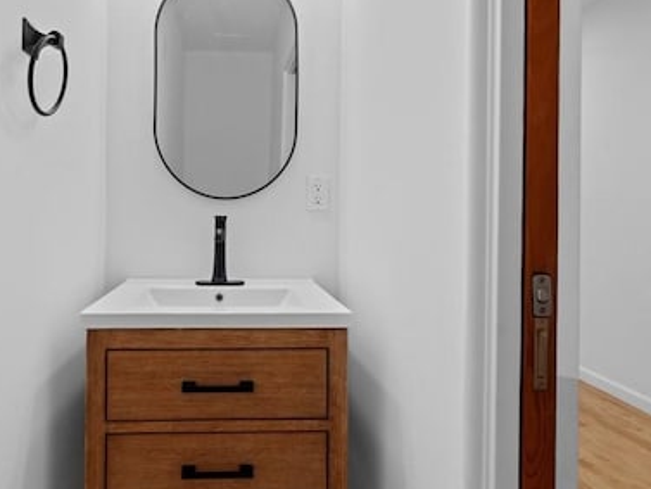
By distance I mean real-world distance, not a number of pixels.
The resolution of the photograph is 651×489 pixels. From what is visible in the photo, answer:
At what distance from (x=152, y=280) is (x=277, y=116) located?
73 cm

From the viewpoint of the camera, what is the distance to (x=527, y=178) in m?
0.86

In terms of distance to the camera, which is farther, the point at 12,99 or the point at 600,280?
the point at 600,280

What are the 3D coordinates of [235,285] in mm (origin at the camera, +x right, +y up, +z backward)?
(-304, -135, -1662)

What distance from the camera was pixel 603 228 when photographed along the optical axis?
3568 mm

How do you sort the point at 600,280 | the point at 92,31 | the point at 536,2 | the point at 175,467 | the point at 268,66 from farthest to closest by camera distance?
the point at 600,280
the point at 268,66
the point at 92,31
the point at 175,467
the point at 536,2

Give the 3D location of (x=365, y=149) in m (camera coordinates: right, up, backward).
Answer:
(0.11, 0.28, -1.53)

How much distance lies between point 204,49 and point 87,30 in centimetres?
44

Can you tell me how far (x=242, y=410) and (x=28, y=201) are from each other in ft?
2.26

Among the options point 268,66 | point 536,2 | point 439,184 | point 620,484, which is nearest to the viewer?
point 536,2

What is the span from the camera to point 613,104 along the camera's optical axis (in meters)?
3.44

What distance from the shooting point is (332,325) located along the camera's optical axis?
4.14ft

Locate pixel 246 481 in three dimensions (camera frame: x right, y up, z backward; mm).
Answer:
(-196, -555, -1224)

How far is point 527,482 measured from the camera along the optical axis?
34.9 inches

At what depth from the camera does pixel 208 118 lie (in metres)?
1.76

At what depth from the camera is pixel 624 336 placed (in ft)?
11.3

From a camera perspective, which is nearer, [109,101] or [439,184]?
[439,184]

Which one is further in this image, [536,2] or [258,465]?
[258,465]

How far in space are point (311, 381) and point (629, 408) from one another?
2778 mm

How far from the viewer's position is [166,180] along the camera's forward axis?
5.69ft

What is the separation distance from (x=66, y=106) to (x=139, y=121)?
0.48 meters

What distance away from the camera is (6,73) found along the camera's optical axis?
88 cm

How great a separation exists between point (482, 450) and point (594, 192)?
3.16 metres
